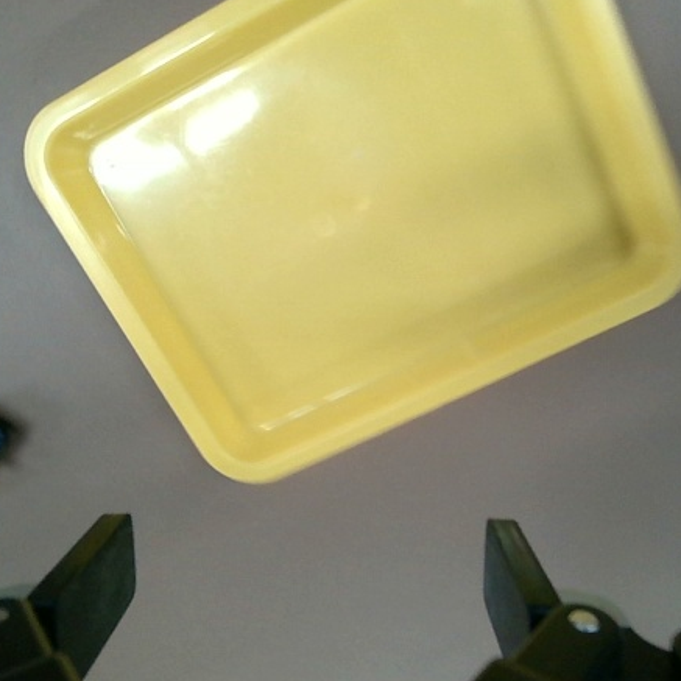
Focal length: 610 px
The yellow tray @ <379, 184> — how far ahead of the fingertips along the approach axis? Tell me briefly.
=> The gripper's remaining advance to be level with the yellow tray @ <379, 184> is 0.226 metres.
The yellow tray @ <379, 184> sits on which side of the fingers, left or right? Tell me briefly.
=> To grasp the yellow tray @ <379, 184>, the jaws have to slide right.
